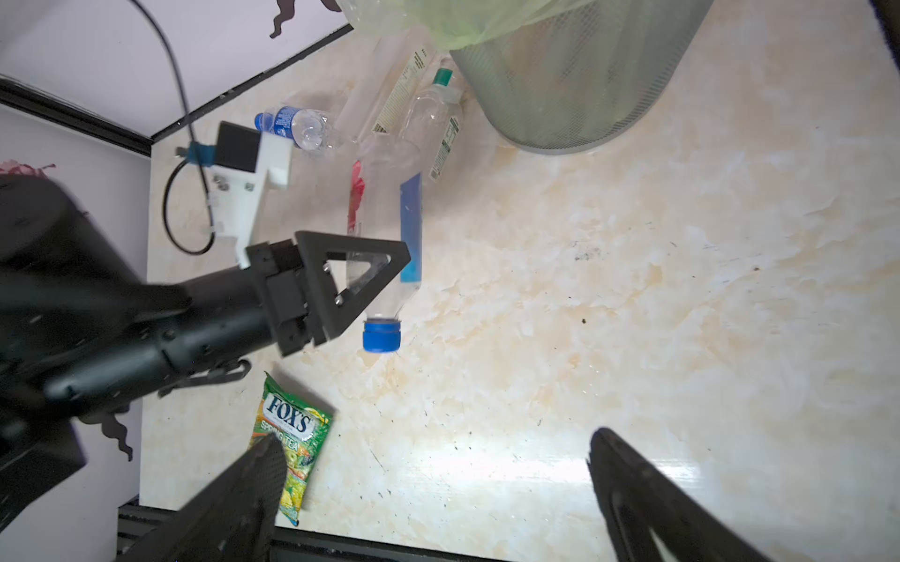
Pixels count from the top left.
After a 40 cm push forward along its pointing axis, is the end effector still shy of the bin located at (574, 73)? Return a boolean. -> false
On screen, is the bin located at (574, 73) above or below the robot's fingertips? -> above
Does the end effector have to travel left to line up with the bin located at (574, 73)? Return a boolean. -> false
